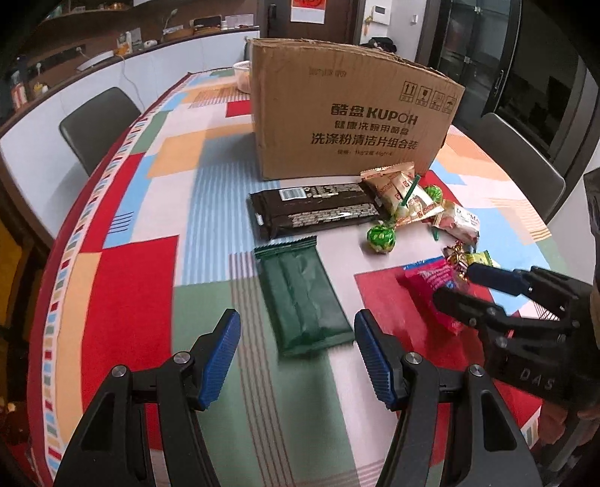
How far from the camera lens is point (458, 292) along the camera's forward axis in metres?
0.117

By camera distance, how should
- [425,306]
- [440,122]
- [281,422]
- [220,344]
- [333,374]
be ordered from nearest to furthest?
[220,344] < [281,422] < [333,374] < [425,306] < [440,122]

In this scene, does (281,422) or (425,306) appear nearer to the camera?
(281,422)

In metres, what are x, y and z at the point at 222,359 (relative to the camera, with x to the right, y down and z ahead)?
(-0.032, 0.045, 0.088)

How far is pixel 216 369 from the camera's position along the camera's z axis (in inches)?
3.14

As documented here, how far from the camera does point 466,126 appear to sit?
3.657 feet

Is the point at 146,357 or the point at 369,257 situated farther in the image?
the point at 369,257

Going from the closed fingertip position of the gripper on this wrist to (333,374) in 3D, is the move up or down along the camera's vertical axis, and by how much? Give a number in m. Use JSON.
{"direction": "down", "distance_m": 0.045}

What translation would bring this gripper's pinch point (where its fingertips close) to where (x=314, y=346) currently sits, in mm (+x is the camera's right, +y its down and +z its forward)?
(11, 25, 11)

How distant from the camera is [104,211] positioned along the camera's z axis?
0.210m

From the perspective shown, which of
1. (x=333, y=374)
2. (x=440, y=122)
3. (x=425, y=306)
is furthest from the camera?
(x=440, y=122)

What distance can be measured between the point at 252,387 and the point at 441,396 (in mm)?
112

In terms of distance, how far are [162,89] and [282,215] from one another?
203.4 centimetres

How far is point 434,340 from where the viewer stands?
15.0cm

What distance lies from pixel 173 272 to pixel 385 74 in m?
0.256

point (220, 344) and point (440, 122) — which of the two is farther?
point (440, 122)

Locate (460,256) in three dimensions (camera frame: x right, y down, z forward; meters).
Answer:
(0.155, 0.002, 0.179)

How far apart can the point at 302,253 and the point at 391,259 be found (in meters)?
0.081

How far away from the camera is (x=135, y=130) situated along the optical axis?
336 millimetres

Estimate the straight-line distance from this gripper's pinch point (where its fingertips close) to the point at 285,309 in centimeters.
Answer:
2.5

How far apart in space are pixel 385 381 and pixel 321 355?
79 mm

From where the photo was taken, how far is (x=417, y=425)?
1.78 inches

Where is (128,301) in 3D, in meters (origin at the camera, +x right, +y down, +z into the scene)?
(-0.142, 0.039, 0.154)

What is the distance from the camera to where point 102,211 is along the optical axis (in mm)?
210

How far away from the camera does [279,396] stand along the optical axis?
12.7cm

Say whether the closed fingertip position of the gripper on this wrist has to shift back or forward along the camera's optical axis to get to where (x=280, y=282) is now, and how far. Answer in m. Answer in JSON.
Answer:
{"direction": "forward", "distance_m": 0.034}

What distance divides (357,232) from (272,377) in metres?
0.144
